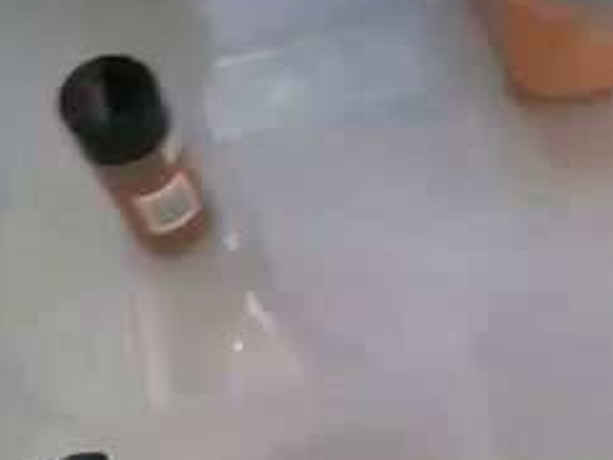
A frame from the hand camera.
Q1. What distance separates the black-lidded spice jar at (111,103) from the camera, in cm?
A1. 35.2

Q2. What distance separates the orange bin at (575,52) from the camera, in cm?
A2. 40.9

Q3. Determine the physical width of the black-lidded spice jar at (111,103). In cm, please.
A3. 3.9

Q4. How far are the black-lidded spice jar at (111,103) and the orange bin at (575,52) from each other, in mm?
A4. 226

